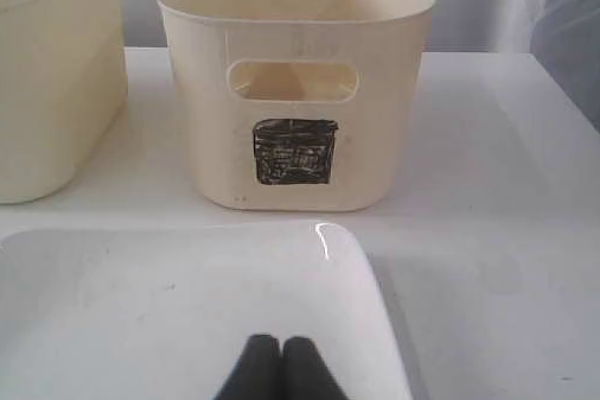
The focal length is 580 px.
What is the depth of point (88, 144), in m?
0.515
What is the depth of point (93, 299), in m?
0.372
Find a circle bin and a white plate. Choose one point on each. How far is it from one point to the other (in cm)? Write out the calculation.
Circle bin: at (297, 52), depth ≈ 33.6 cm
White plate: at (85, 344), depth ≈ 34.2 cm
Difference across the image ≈ 20.8 cm
Depth difference = 34.2 - 33.6 = 0.6 cm
Total distance = √(difference across the image² + depth difference²) = √(20.8² + 0.6²) = 20.8 cm
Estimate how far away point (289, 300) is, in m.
0.369
